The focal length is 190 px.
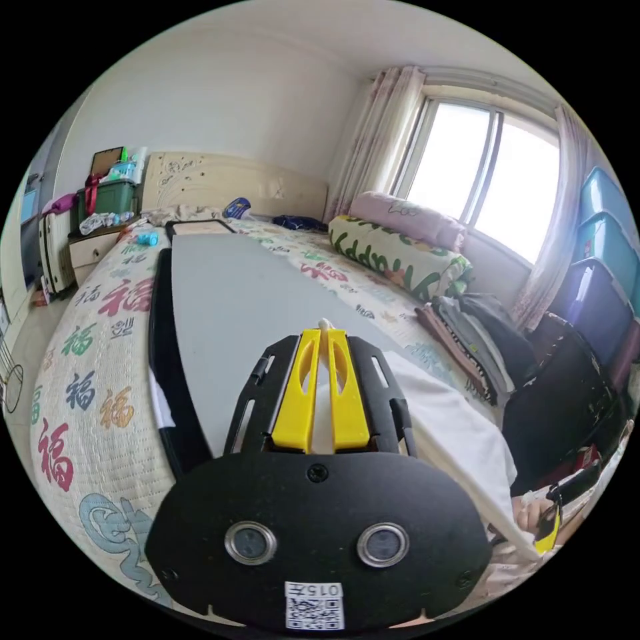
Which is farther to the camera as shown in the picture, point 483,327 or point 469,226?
point 469,226

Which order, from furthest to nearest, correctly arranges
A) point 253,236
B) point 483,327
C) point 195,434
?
point 253,236 > point 483,327 > point 195,434

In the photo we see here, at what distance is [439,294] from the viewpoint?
1.120 m

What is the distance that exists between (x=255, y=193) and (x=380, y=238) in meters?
1.965

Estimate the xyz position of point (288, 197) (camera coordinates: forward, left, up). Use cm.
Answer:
(248.4, 53.4, 200.6)

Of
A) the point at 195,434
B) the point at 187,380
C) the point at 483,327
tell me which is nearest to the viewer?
the point at 195,434

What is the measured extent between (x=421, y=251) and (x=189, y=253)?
153.7cm

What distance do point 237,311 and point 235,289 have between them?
154mm

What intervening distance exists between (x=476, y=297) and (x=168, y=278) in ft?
4.648

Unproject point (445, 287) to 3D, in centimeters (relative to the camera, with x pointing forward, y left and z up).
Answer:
(109.7, -83.6, 27.0)

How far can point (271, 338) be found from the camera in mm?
490

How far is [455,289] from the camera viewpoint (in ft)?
3.835

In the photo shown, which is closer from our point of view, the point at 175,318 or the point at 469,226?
the point at 175,318

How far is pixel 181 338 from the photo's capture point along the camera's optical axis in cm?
39.1

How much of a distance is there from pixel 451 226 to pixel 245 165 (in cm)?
256.9

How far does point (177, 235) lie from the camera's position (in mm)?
1098

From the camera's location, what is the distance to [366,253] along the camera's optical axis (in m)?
1.507

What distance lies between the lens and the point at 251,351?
0.433 meters

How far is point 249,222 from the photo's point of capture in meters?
1.980

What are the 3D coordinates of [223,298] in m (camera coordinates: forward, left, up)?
(0.587, 0.339, 0.098)

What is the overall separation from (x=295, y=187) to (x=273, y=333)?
295.5 centimetres

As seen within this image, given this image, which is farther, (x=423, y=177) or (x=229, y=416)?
(x=423, y=177)

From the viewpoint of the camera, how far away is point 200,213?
1587 millimetres
